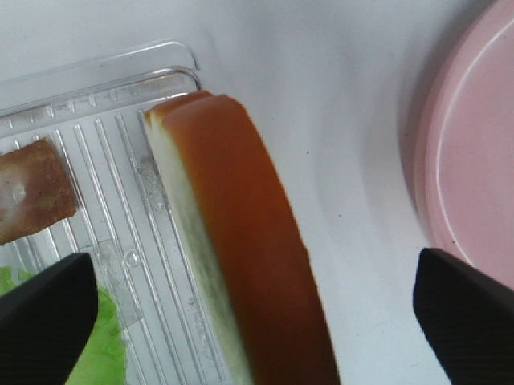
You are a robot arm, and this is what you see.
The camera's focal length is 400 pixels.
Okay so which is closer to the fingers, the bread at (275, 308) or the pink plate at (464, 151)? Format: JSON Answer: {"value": "bread"}
